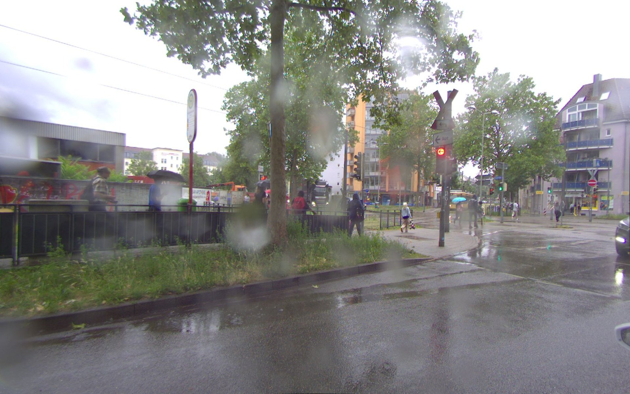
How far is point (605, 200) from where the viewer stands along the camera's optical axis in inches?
1680

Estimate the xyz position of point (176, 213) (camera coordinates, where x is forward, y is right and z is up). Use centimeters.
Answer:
(716, -312, -30)

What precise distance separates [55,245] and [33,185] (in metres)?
10.5

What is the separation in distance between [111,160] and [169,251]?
1736cm

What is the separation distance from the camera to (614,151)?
41990 mm

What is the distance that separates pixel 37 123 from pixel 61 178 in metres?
6.64

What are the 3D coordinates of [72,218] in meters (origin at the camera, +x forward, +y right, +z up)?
(5.87, -4.46, -0.34)

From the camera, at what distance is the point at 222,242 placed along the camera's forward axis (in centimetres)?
629

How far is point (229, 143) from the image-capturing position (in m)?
27.3

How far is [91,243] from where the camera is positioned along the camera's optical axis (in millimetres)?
6092

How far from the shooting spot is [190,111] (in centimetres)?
729

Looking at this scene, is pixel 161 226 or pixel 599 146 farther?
pixel 599 146

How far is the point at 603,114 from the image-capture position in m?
43.0

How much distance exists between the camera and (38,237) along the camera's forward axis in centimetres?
558

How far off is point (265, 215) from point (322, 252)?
150 centimetres

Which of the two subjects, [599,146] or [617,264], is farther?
[599,146]

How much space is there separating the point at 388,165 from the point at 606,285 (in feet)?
158

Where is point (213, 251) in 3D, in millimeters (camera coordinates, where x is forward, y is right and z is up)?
(7108, -2298, -1099)

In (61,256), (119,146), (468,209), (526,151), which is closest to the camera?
(61,256)

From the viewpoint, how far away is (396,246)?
29.1 feet

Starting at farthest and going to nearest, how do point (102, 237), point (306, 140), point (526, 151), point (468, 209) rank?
point (526, 151), point (306, 140), point (468, 209), point (102, 237)

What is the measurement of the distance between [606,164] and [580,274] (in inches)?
883

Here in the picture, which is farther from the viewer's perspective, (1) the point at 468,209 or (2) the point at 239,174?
(2) the point at 239,174
